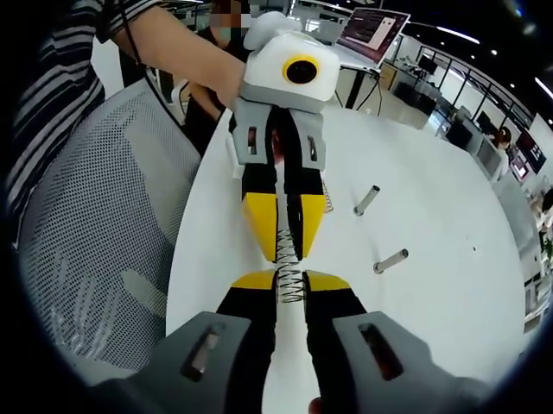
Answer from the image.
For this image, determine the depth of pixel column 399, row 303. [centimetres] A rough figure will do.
18 centimetres
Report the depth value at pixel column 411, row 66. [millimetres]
2924 millimetres
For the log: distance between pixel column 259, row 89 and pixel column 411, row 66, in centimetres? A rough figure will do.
543 centimetres
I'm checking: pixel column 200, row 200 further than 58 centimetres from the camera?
no
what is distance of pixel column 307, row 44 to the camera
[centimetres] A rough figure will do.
10 centimetres
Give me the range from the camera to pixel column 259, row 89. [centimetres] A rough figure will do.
12 centimetres
